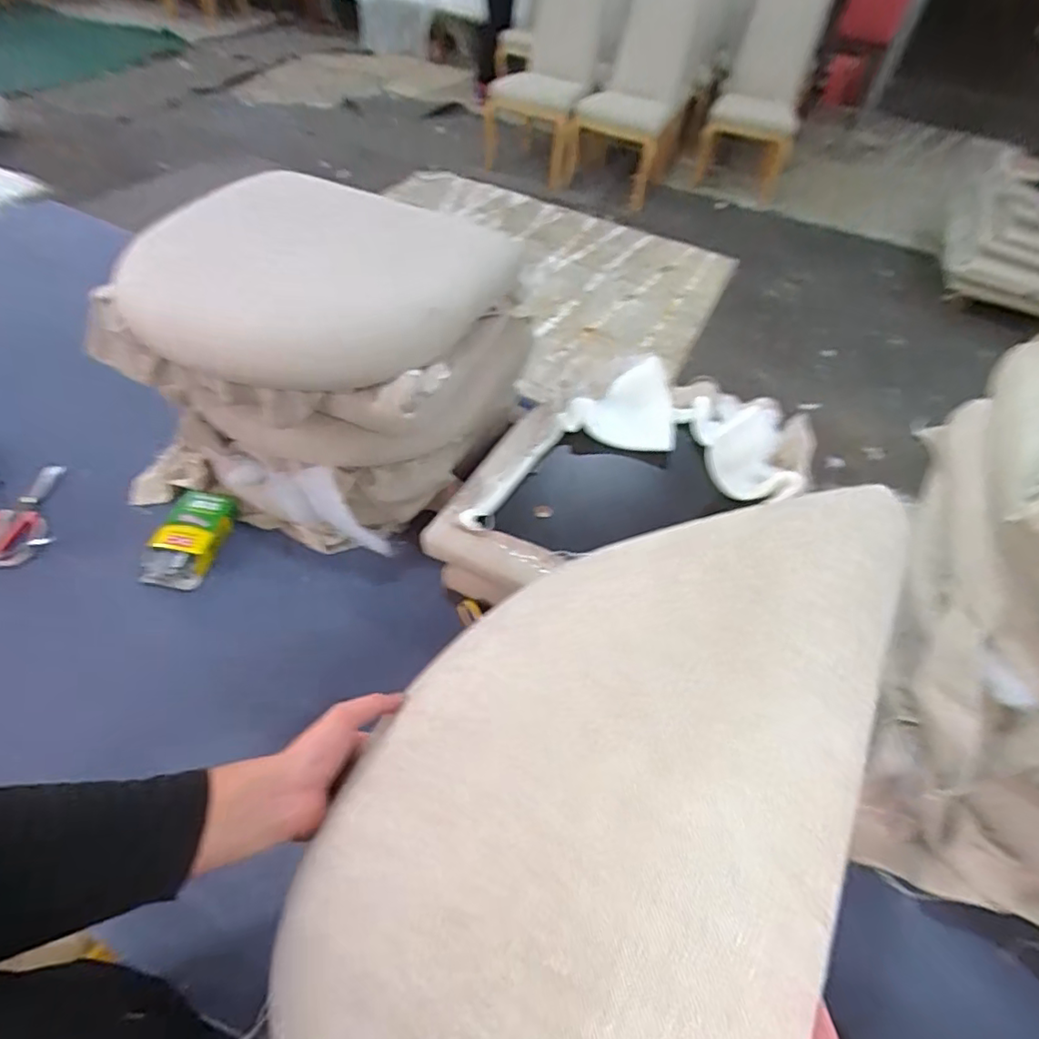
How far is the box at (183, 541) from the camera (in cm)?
89.5
